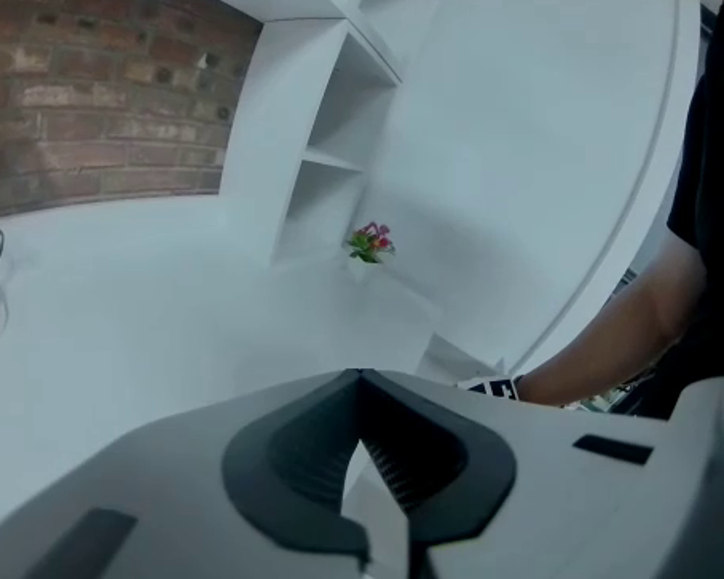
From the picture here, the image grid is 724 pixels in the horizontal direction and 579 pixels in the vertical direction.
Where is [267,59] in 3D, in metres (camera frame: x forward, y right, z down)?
(0.364, -0.218, -0.501)

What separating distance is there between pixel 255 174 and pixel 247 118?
14.0 cm

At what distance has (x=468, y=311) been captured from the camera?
3.097 ft

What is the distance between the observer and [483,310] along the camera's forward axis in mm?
918

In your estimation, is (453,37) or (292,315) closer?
(292,315)

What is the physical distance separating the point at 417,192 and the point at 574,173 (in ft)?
1.95

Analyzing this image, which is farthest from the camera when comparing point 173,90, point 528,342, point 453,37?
point 528,342

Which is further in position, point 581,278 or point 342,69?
point 581,278

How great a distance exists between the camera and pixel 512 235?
0.78 m

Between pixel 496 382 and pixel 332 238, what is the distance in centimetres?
63.6

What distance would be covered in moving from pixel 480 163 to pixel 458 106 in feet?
0.75

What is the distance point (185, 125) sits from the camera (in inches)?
17.44

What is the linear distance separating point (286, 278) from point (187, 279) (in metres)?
0.20

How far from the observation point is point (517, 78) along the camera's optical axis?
0.55 m

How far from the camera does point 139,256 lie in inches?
15.32

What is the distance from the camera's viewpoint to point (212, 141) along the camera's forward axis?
1.734 ft

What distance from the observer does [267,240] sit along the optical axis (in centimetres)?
51.5

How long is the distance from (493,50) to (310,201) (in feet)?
2.93

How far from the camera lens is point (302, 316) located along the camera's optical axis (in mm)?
444

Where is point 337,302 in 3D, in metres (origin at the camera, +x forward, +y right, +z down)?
(0.517, -0.053, 0.028)

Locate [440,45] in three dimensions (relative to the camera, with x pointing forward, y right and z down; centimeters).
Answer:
(58.8, 30.1, -89.5)

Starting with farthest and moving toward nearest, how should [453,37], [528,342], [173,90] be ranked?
[528,342] → [453,37] → [173,90]

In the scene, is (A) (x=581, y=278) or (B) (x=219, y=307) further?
(A) (x=581, y=278)
